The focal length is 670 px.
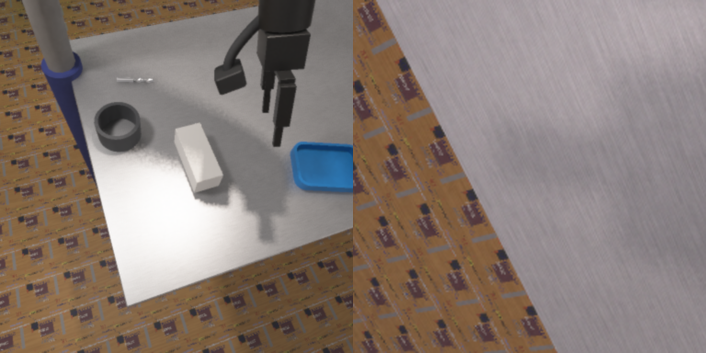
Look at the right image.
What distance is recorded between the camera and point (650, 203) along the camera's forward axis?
0.27m

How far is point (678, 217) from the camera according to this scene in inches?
10.36

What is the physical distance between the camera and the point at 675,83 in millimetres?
241

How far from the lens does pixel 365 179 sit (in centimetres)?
174.6

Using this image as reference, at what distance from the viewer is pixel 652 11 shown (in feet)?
0.77

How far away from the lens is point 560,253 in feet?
1.00
